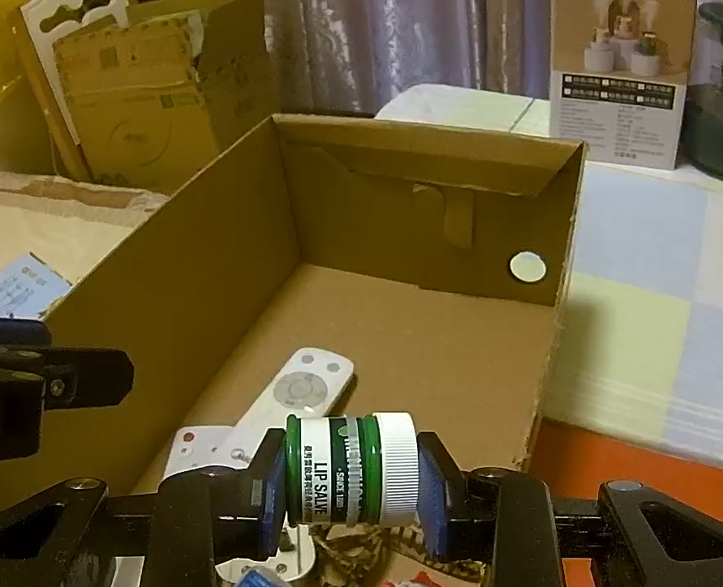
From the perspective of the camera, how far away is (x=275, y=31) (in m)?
1.717

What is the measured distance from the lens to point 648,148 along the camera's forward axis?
533 millimetres

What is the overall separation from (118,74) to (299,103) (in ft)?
2.746

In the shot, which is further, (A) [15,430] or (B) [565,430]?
(B) [565,430]

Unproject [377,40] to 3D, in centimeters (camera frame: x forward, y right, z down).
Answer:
(161.9, 4.7, -71.9)

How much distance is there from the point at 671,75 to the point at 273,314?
41.0cm

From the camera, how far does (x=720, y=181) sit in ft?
1.700

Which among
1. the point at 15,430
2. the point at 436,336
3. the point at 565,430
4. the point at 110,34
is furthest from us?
the point at 110,34

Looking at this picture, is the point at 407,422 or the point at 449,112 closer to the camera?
the point at 407,422

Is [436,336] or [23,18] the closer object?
[436,336]

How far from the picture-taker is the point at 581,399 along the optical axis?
0.350 meters

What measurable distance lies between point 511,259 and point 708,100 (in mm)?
289

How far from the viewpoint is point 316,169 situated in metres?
0.414

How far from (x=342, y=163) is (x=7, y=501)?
0.290 meters

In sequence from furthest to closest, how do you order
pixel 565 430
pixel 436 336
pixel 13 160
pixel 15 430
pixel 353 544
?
pixel 13 160
pixel 436 336
pixel 565 430
pixel 353 544
pixel 15 430

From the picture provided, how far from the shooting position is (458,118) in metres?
0.655

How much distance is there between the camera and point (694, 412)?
32.8 cm

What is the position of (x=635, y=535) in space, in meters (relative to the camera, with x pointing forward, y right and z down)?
(0.072, 0.038, 0.033)

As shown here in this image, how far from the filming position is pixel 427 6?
1483 millimetres

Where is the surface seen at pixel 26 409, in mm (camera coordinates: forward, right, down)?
(121, -76, 26)

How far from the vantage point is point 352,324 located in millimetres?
419

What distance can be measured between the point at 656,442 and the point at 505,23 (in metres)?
1.272

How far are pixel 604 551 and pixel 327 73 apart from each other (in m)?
1.832
